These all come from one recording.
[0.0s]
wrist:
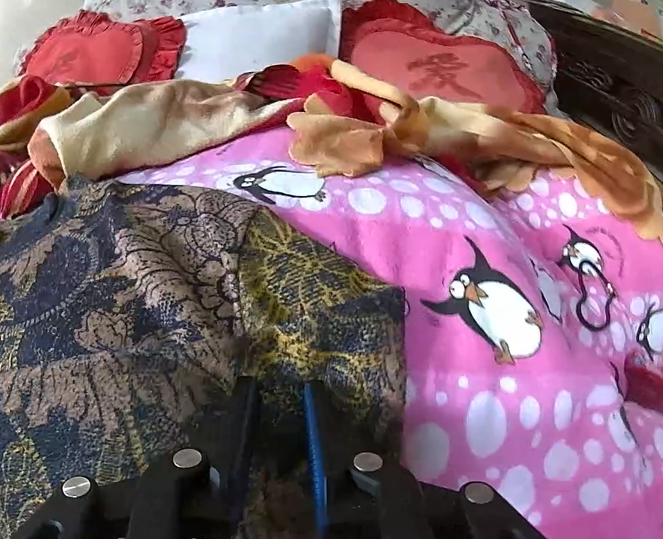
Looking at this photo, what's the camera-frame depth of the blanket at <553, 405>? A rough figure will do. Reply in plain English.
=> The distance from the camera to the blanket at <553, 405> comes out to 5 inches.
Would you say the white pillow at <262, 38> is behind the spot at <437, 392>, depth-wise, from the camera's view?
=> yes
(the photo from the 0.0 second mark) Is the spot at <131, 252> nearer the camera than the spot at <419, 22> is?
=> yes
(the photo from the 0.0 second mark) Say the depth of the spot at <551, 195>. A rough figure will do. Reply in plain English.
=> The spot at <551, 195> appears at a camera distance of 12 inches.
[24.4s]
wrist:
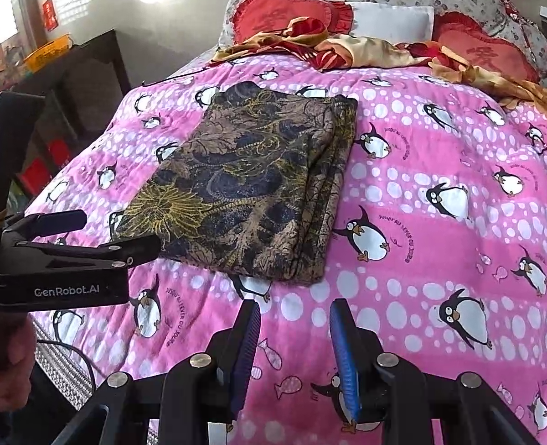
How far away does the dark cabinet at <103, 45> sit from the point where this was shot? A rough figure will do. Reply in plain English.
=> In camera coordinates, the dark cabinet at <103, 45> has a depth of 51 inches.
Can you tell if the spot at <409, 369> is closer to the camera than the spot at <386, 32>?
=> yes
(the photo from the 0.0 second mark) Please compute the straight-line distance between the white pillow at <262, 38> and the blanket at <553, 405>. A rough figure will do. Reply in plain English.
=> The actual distance between the white pillow at <262, 38> and the blanket at <553, 405> is close to 25 inches.
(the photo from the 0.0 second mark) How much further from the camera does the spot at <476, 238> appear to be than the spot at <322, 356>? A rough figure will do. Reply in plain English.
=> Compared with the spot at <322, 356>, the spot at <476, 238> is farther from the lens by 2 inches.
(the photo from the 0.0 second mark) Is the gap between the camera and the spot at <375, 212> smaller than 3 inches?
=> no
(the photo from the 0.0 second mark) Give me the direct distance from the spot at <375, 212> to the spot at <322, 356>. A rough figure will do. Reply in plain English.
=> The direct distance between the spot at <375, 212> and the spot at <322, 356> works out to 3 inches.
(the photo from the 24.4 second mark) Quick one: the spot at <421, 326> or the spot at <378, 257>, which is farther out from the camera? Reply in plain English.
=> Of the pair the spot at <378, 257> and the spot at <421, 326>, the one farther out is the spot at <378, 257>.
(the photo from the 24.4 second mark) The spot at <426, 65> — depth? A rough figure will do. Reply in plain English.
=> Relative to the camera, the spot at <426, 65> sits at a depth of 17 inches.
